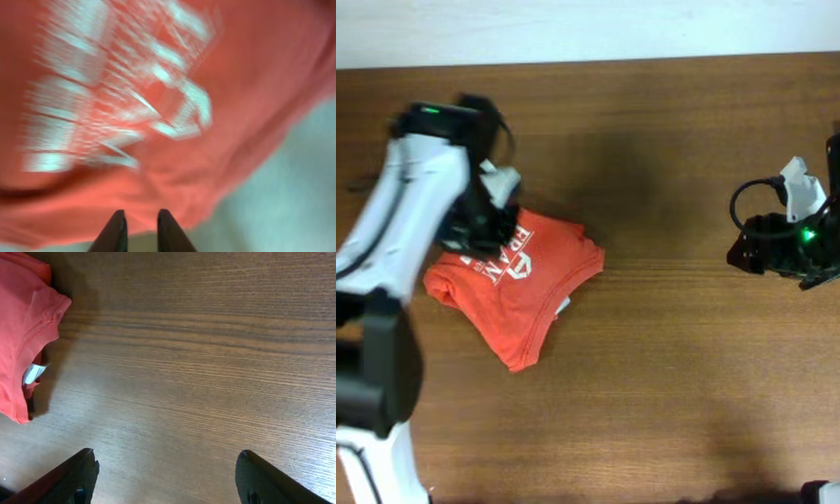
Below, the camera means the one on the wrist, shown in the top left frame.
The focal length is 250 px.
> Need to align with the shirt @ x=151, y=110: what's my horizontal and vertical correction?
6 mm right and 6 mm up.
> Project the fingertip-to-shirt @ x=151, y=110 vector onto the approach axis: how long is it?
105 mm.
